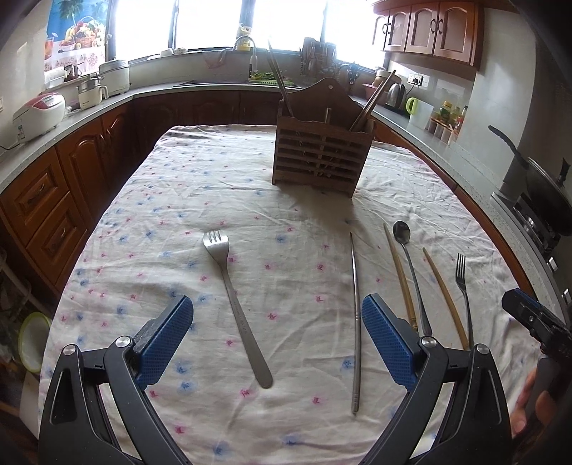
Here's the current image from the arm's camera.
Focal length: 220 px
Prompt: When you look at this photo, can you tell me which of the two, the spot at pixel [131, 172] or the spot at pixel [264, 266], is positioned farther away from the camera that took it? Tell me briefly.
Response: It's the spot at pixel [131, 172].

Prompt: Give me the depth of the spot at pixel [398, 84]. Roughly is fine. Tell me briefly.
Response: Somewhere near 42 in.

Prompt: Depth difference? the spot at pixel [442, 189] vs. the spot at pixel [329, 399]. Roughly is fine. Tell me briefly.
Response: That's about 13 in.

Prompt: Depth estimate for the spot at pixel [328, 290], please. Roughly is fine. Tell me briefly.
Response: It's 9 in away.

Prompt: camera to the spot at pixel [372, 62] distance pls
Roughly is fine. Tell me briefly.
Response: 56 in from the camera.

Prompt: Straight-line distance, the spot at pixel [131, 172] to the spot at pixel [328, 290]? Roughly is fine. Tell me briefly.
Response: Somewhere around 59 in.

